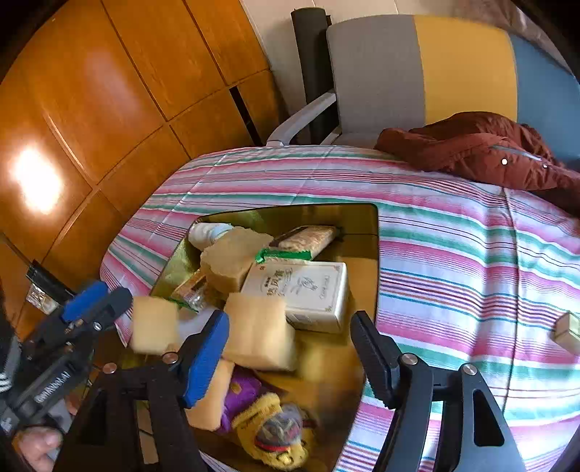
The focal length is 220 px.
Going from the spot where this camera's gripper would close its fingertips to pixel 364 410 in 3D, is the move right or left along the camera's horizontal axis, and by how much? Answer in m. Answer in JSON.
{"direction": "right", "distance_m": 0.066}

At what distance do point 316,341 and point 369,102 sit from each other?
889mm

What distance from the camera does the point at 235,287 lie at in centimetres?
22.3

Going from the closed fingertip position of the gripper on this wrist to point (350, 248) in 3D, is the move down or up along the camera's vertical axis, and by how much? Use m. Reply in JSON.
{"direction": "up", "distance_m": 0.040}

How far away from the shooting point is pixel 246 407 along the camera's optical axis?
0.158 meters

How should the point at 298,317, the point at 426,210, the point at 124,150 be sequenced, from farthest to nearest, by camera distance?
the point at 124,150 > the point at 426,210 > the point at 298,317

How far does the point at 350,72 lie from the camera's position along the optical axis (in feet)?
2.077

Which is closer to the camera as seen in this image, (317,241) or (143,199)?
(317,241)

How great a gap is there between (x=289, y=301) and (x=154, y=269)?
0.300 meters

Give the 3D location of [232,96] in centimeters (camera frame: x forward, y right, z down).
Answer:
(88.3, -28.0, -76.8)

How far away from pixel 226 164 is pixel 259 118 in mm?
720

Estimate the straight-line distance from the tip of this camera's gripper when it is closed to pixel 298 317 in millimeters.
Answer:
61

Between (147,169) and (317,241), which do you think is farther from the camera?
(147,169)

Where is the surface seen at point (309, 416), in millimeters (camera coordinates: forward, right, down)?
(158, 18, 147)

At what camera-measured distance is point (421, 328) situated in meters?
0.181

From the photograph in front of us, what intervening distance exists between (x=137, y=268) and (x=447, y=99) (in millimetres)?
1051

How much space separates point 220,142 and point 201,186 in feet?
1.854

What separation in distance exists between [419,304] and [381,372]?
0.526 feet

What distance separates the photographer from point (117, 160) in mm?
585

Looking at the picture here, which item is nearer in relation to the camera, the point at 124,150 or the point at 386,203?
the point at 386,203

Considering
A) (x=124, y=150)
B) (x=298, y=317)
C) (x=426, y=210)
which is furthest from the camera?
(x=124, y=150)

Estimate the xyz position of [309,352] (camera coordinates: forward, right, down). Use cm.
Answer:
(19.7, 2.0, 9.6)

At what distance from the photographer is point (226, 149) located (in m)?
0.968

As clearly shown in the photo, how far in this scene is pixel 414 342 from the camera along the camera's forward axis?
0.574ft

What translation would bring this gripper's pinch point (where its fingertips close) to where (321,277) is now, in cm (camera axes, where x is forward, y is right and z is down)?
(6.6, 2.8, -1.4)

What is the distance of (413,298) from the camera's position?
20.1 centimetres

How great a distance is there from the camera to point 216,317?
0.336 feet
